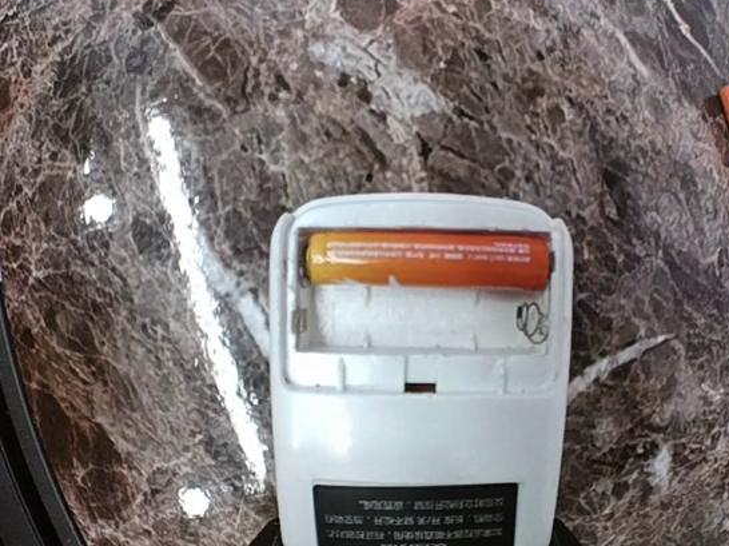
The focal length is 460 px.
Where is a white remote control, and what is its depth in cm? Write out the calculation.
Position in the image: (415, 446)
Edge pixels: (271, 412), (565, 412)
Size in pixels = 565 - 271 = 294 px
Physical size ≈ 5.2 cm
Distance from the camera = focal length * physical size / size in pixels = 460 * 5.2 / 294 = 8.1 cm
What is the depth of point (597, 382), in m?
0.11
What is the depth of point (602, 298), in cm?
11.4
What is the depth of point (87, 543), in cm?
9.9
